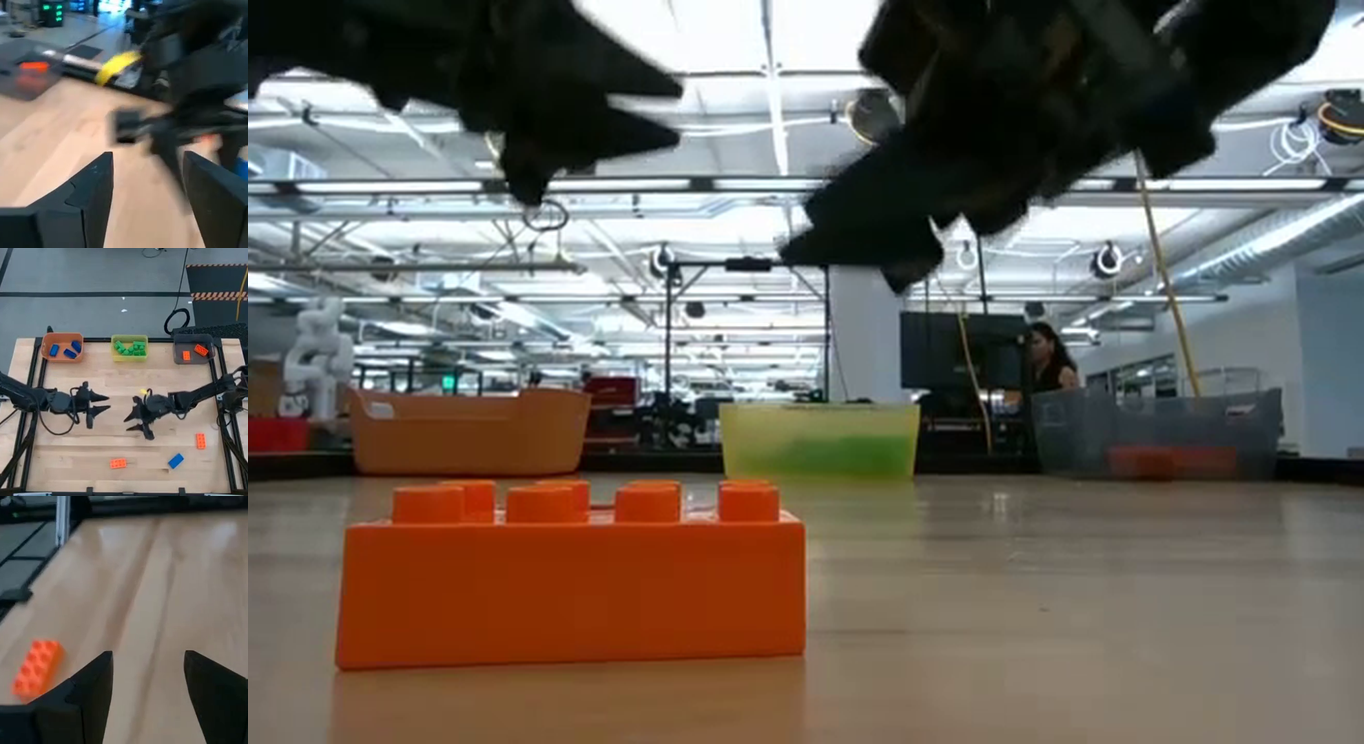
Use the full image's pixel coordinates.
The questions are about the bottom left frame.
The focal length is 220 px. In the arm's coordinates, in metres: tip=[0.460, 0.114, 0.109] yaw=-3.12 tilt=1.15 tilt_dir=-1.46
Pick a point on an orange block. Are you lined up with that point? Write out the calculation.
Orange block: at (37, 667)
Going straight down, the gripper lands at: (164, 733)
Offset right in the picture ≈ -0.121 m
Offset up in the picture ≈ 0.064 m
Picture right, in the arm's axes = (cos(yaw), sin(yaw)) = (cos(-3.12), sin(-3.12)) = (-1.000, -0.022)
Picture up, in the arm's axes = (-sin(yaw), cos(yaw)) = (0.022, -1.000)
Move = offset right * picture right + offset up * picture up = -0.121 * (-1.000, -0.022) + 0.064 * (0.022, -1.000) = (0.122, -0.061) m
Goal = tip + move = (0.460, 0.114) + (0.122, -0.061) = (0.582, 0.053) m
Distance to move = sqrt(0.122^2 + (-0.061)^2) = 0.136 m
Lined up (within 0.02 m)? 0.136 >= 0.02, so no
